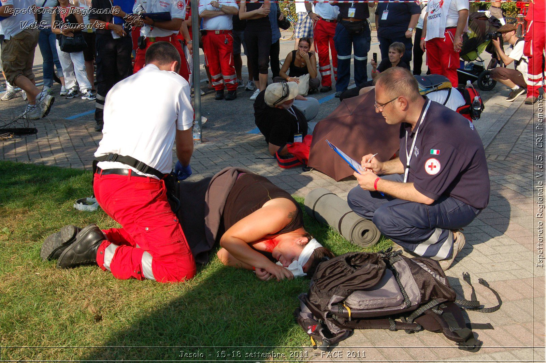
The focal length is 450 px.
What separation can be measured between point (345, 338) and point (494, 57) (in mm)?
9074

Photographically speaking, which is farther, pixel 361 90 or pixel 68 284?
pixel 361 90

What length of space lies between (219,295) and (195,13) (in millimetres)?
4121

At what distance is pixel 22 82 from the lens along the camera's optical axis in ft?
23.0

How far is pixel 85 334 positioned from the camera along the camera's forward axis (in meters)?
2.74

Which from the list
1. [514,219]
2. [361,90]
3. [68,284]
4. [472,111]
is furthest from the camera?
[361,90]

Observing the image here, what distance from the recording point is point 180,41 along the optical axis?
24.2ft

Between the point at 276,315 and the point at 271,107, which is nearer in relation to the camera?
the point at 276,315

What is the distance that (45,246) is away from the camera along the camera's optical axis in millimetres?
3492

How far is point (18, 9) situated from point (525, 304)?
7.76 m

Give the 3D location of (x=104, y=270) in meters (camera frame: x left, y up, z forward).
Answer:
(1.29, -0.68, 3.40)

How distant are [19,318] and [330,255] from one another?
2126 millimetres

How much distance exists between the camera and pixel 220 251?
138 inches

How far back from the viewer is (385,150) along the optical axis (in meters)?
4.84

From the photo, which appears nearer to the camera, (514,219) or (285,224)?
(285,224)

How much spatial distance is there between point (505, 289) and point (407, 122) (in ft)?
4.56

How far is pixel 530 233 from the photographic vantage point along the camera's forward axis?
3.90m

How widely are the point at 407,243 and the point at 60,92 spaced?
8323 mm

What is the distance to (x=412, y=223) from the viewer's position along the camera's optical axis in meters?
3.30

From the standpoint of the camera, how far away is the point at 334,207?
158 inches

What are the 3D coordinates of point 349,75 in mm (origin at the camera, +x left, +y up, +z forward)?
(-1436, 1979, 8352)

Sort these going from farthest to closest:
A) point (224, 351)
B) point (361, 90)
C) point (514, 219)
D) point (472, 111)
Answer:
1. point (361, 90)
2. point (472, 111)
3. point (514, 219)
4. point (224, 351)

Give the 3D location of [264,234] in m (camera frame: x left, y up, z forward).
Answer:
(0.06, -0.39, 3.28)
